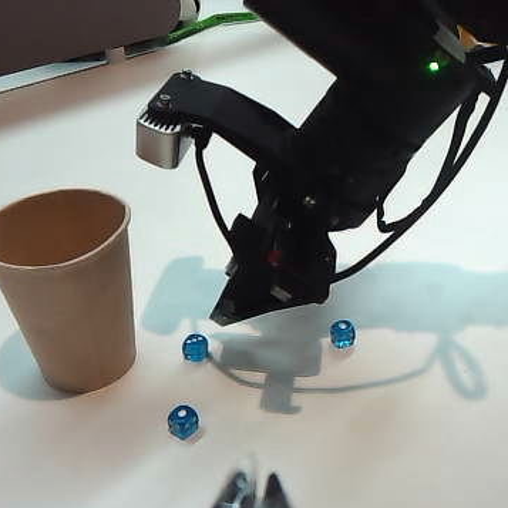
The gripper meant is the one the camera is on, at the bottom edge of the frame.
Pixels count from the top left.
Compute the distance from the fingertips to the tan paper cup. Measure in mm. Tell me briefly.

approx 303 mm

